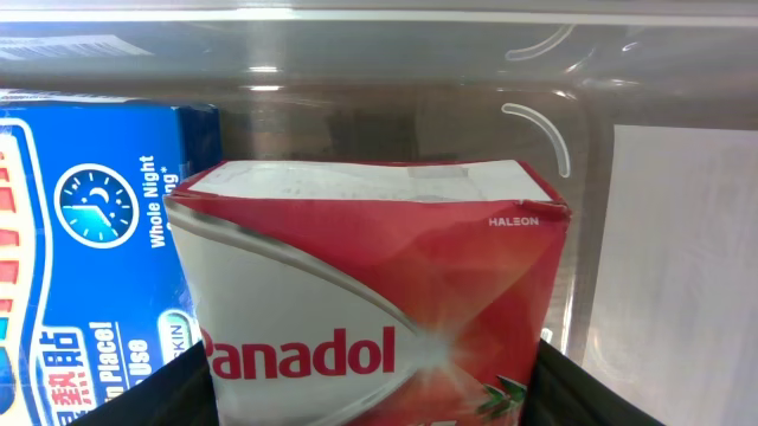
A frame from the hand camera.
[request] For alignment with the blue box located at (98, 153), is a rightward move of the end effector required? True or false?
[reply] false
